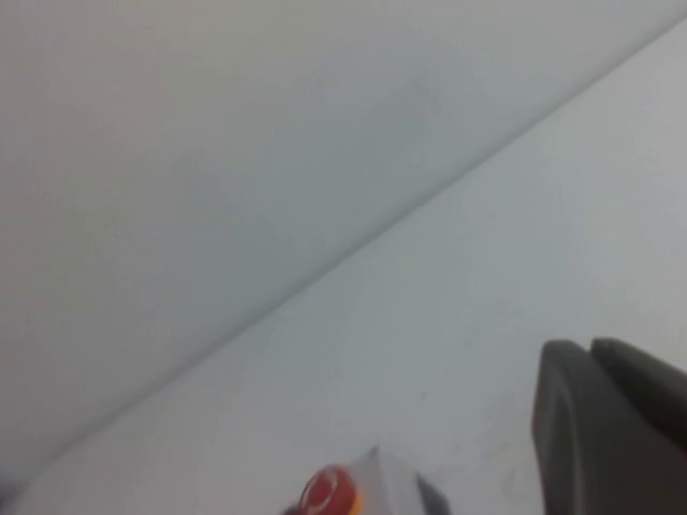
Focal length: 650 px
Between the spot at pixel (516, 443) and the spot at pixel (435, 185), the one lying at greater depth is the spot at pixel (435, 185).
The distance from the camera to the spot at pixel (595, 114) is 25.2 inches.
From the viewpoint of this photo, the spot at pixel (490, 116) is 26.9 inches away.
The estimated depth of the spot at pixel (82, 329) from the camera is 29.6 inches.
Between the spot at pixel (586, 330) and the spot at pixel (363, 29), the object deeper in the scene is the spot at pixel (363, 29).
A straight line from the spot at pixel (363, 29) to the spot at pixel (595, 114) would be 9.5 inches long.
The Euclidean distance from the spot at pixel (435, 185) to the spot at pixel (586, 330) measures 12.5 inches.
